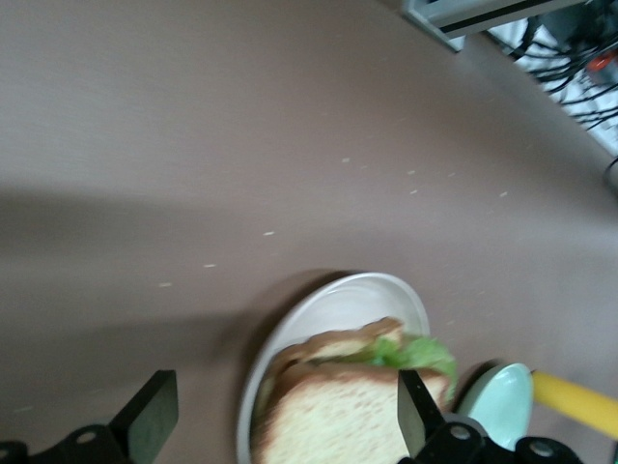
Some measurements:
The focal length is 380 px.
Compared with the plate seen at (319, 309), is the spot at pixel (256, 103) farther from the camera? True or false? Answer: false
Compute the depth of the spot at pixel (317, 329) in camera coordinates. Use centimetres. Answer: In camera coordinates, the spot at pixel (317, 329) has a depth of 30.3 cm.
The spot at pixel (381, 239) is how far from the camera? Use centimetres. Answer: The distance from the camera to the spot at pixel (381, 239) is 34.5 cm.
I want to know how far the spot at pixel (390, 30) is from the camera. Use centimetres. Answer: The z-distance from the camera to the spot at pixel (390, 30) is 31.4 cm.
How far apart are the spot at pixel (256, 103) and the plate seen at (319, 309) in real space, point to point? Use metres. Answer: The spot at pixel (256, 103) and the plate seen at (319, 309) sit about 0.161 m from each other.
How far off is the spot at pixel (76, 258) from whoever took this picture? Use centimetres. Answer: Measured from the camera, the spot at pixel (76, 258) is 19.8 cm away.
